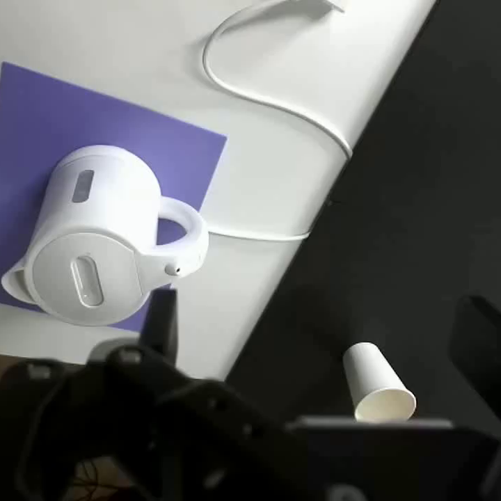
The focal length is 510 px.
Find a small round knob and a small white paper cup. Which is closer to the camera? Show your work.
Small round knob: at (171, 268), depth ≈ 49.3 cm
Small white paper cup: at (371, 379), depth ≈ 71.9 cm
Comparison: 49.3 < 71.9
Closer: small round knob
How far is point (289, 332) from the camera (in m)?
0.776
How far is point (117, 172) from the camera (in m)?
0.551
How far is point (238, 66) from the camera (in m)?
0.563
